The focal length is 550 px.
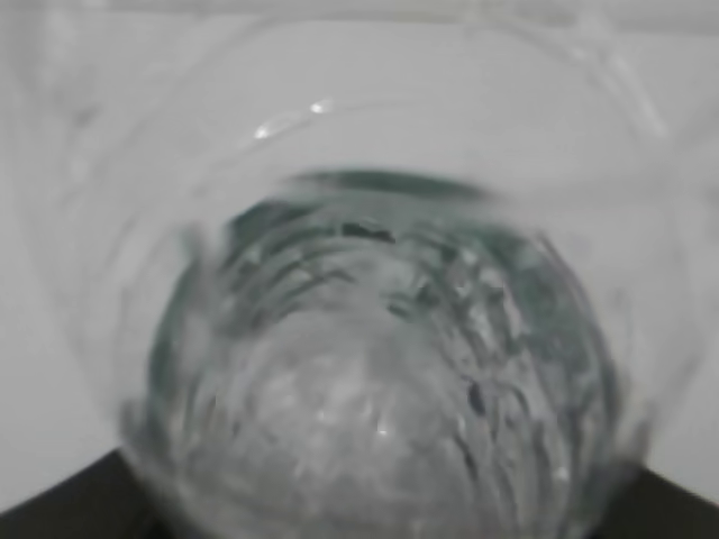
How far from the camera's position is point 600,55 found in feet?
1.03

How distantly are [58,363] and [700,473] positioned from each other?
18.4 cm

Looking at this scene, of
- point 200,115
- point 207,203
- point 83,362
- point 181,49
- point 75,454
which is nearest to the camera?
point 75,454

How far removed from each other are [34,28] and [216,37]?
152 millimetres

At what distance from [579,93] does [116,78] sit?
0.27 m

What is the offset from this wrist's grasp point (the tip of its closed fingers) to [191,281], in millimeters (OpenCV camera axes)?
(-60, -14, 78)

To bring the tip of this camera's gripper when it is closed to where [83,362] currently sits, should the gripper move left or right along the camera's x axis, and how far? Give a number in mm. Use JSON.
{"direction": "left", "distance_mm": 86}

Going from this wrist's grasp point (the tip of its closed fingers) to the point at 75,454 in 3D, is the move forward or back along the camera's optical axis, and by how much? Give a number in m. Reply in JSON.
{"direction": "forward", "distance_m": 0.026}

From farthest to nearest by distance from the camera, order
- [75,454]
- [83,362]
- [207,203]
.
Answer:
[207,203]
[83,362]
[75,454]

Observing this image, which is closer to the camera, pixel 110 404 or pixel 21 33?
pixel 110 404

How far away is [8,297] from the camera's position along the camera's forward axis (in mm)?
199

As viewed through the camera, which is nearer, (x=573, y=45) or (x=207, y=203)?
(x=207, y=203)

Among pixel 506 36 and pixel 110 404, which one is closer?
pixel 110 404

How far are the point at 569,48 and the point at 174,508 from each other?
12.97 inches

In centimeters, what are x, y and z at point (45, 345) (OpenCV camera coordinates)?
(-10.3, 3.1, 18.1)

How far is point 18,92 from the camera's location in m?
0.33

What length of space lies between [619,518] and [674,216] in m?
0.18

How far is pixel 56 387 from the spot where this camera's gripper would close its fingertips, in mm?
103

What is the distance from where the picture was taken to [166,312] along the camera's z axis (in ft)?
0.62

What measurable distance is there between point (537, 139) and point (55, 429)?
8.79 inches

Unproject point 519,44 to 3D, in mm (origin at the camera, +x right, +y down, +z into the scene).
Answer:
(94, -123, 333)

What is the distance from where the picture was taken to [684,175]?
229mm

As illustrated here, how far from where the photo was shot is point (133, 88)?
0.32 m

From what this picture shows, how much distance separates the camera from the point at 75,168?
261 mm

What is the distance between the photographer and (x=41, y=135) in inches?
11.26

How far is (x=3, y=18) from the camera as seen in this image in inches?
17.04

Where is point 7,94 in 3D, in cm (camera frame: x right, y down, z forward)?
(-20.9, -9.1, 32.8)
